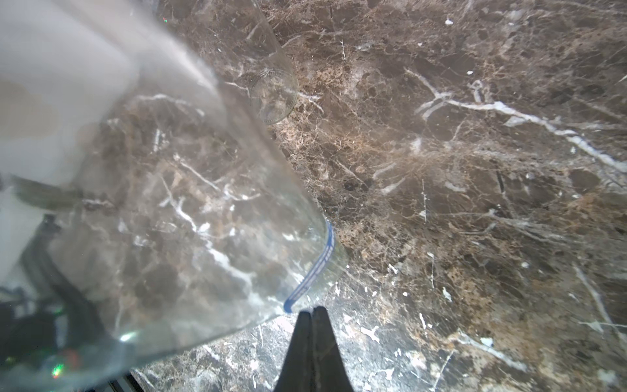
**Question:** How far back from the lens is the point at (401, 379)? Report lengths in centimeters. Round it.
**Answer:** Somewhere near 17 cm.

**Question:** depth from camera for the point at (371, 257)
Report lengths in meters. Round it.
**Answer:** It's roughly 0.19 m from the lens.

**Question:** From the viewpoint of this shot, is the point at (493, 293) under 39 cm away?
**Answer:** Yes.

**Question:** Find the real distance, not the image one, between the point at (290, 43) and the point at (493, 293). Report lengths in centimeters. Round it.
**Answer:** Looks like 31 cm.

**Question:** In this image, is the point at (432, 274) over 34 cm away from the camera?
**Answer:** No.

